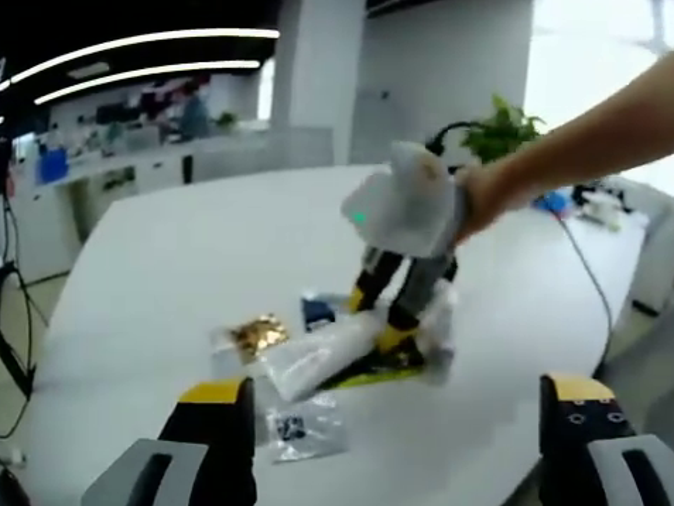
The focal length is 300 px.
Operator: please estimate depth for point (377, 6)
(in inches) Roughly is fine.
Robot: Point (377, 6) has a depth from the camera of 107 inches.
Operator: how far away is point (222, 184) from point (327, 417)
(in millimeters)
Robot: Measured point to point, point (327, 417) and point (222, 184) are 938 millimeters apart.
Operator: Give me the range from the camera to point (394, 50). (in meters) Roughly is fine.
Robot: Looking through the camera, point (394, 50) is about 2.73 meters away.
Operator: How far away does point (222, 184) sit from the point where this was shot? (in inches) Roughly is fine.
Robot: The distance from the camera to point (222, 184) is 39 inches.
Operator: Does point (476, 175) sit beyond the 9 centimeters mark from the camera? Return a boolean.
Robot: true
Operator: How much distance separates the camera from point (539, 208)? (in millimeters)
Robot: Along the camera's viewing axis, point (539, 208) is 843 millimeters out.
